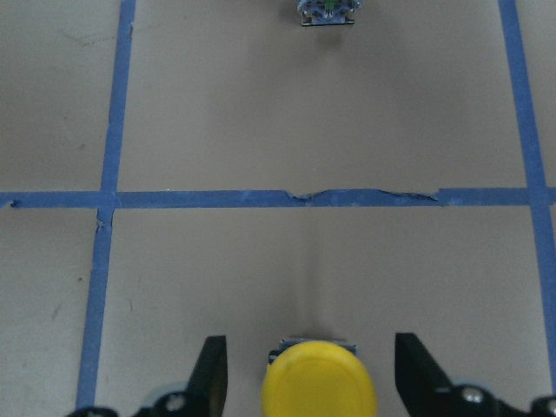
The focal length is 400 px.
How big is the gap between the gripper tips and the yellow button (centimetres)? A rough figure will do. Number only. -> 3
